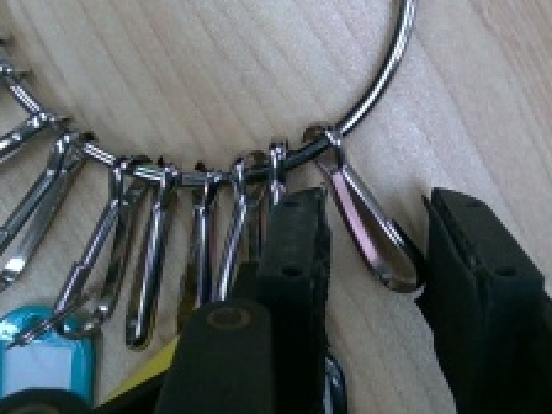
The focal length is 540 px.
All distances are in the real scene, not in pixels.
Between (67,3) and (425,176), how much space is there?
0.261 ft

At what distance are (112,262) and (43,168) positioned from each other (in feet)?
0.076

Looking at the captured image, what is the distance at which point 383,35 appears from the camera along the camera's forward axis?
10.8 centimetres

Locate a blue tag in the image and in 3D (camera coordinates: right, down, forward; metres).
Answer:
(38, 358), at (-0.048, 0.031, 0.114)

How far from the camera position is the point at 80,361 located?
0.114 meters

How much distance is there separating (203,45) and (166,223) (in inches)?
1.44

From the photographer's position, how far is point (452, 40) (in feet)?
0.353

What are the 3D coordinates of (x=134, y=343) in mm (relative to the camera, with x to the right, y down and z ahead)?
(-29, 28, 115)

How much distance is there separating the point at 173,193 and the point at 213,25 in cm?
3.5

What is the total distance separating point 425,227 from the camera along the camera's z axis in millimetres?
113

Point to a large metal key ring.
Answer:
(181, 40)

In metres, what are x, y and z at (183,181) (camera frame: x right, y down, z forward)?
(-0.018, -0.005, 0.109)

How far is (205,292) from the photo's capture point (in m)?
0.113

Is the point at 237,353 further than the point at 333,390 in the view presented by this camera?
No

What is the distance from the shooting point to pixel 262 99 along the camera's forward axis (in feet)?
0.362

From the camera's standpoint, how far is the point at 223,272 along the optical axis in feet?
0.367

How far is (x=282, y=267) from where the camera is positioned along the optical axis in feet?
0.243

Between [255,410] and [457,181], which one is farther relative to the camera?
[457,181]
